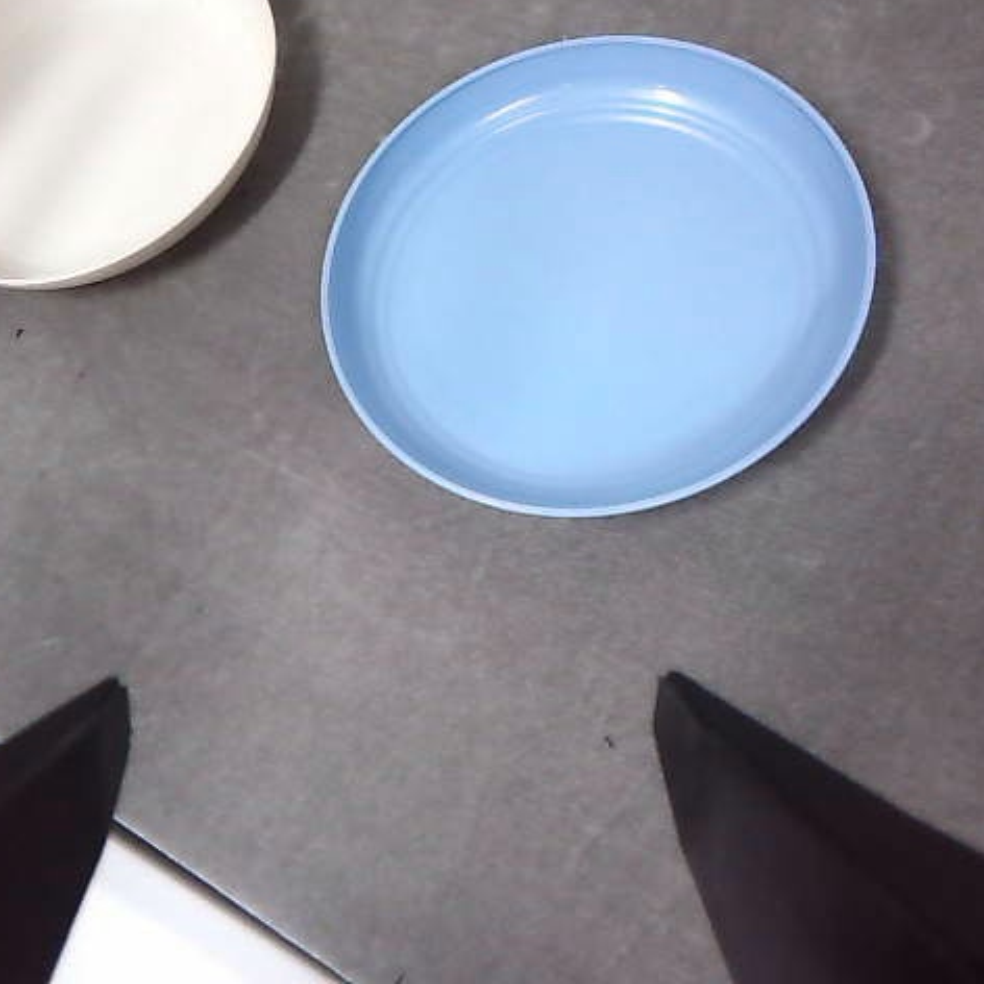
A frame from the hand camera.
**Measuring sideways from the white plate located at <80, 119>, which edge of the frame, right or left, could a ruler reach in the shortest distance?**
left

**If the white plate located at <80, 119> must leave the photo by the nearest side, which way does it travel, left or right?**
left

